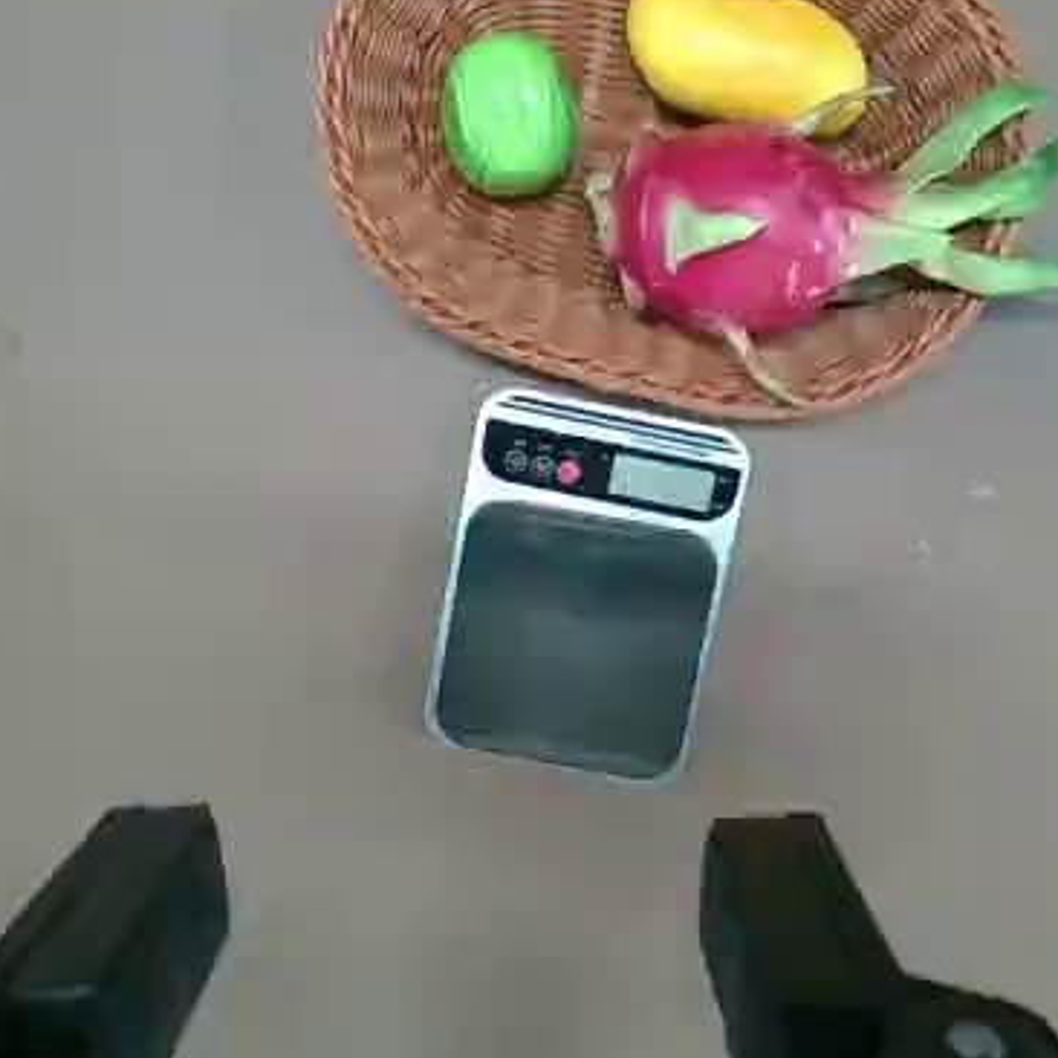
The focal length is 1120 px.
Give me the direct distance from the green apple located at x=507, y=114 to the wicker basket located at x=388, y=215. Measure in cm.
The distance is about 8.8 centimeters.
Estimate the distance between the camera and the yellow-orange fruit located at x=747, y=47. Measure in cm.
About 52.4 centimeters from the camera.
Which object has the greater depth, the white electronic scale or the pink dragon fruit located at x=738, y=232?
The white electronic scale, I'd say.
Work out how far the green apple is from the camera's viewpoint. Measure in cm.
It's about 52.0 centimeters away.
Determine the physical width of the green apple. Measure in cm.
My estimate is 6.5 centimeters.
